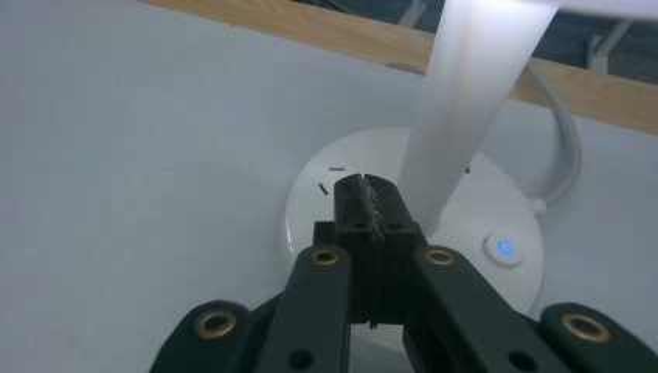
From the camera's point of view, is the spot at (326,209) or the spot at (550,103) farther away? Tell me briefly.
The spot at (550,103) lies farther out.

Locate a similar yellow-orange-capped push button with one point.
There isn't a similar yellow-orange-capped push button in this view.

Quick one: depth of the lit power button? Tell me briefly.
I'd estimate 145 millimetres.

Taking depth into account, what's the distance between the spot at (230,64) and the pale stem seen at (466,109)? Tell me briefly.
The distance is about 219 millimetres.

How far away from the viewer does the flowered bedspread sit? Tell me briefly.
I can't spot any flowered bedspread.

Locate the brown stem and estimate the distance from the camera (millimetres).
I can't see the brown stem here.

